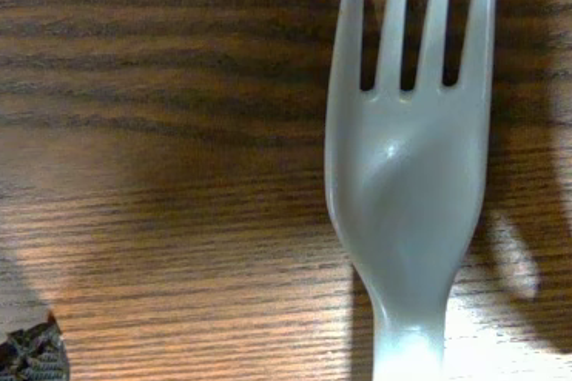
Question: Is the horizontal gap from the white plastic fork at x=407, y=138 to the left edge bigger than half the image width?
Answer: Yes.

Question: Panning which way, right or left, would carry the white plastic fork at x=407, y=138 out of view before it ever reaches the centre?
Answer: Left.

